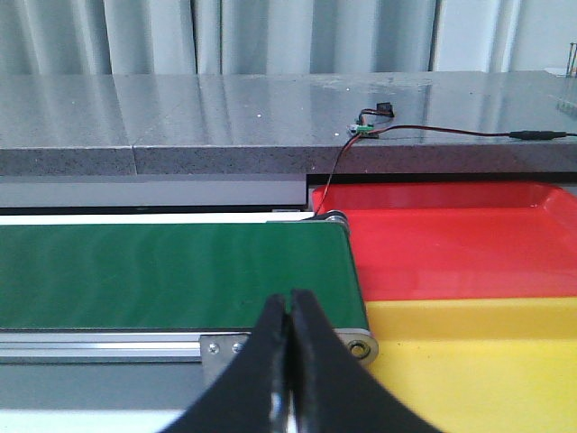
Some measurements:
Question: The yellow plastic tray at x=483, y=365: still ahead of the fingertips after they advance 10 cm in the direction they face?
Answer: Yes.

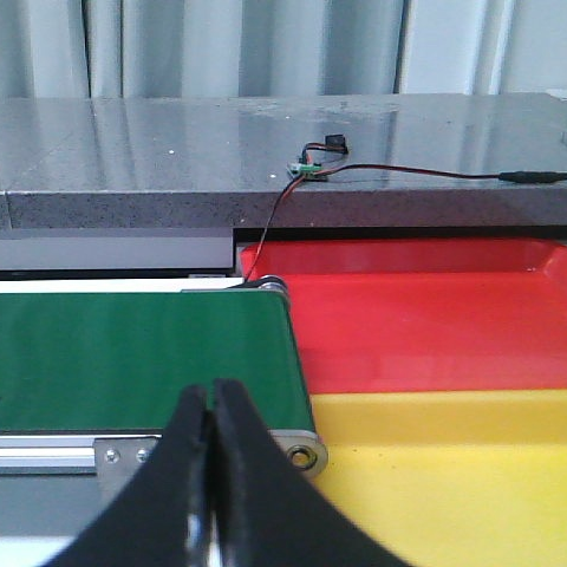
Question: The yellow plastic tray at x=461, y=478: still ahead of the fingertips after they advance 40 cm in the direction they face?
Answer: No.

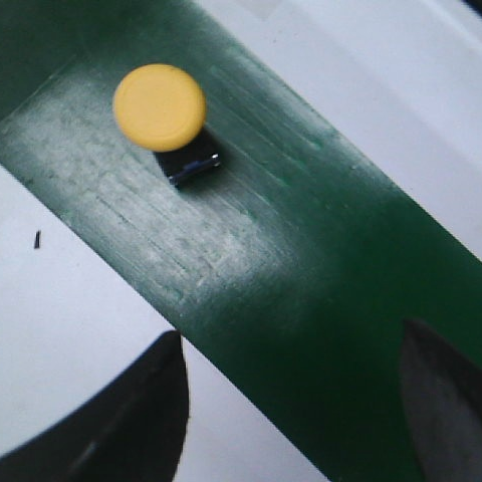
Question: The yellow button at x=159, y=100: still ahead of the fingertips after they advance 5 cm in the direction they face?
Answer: Yes.

